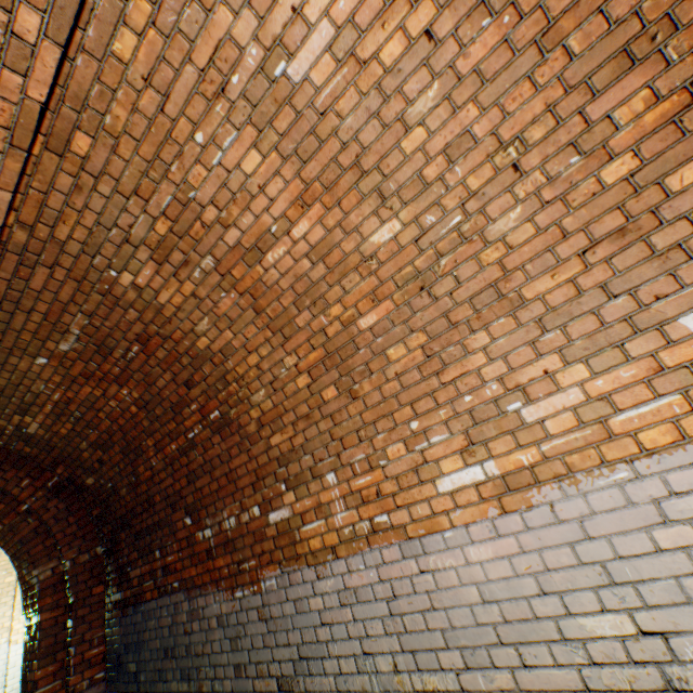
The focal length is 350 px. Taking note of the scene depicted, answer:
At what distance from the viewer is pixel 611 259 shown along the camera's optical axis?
162 centimetres

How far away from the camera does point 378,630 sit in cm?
218

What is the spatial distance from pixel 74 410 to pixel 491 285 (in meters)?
4.44

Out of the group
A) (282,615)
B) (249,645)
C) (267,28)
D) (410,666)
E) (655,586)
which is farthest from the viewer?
(249,645)

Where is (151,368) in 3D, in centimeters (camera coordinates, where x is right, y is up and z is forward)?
(-184, -21, 325)

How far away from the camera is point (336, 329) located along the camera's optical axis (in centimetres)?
243

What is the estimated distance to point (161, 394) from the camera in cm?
339

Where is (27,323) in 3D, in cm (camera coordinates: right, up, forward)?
(-276, 20, 300)

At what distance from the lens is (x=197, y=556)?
136 inches

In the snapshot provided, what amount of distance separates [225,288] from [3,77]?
1.46m

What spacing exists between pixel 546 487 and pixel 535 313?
0.88 meters

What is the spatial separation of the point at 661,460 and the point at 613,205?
3.79 feet

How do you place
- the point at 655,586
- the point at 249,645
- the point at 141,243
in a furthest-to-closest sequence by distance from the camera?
the point at 249,645 → the point at 141,243 → the point at 655,586

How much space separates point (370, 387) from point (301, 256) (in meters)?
1.00

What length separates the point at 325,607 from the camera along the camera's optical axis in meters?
2.45

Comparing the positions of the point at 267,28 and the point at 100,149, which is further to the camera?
the point at 100,149

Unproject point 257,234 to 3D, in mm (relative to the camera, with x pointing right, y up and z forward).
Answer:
(-601, 754, 2330)

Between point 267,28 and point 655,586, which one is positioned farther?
point 267,28

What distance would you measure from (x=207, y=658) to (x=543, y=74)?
4913 millimetres

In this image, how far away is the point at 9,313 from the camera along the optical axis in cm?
290

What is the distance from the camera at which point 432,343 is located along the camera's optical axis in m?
2.11

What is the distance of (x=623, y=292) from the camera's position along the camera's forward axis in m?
1.60

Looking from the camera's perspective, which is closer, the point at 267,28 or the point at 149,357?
the point at 267,28
